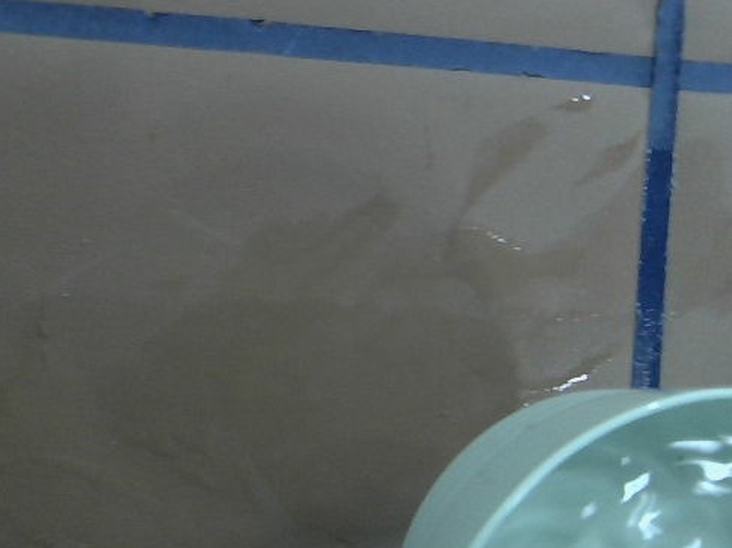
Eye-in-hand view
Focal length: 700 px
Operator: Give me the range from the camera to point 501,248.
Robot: ~22.7 cm.
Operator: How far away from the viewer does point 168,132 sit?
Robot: ~20.5 cm.
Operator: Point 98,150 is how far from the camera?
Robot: ~20.2 cm.
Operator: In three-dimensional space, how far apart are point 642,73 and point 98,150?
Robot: ~17.2 cm.
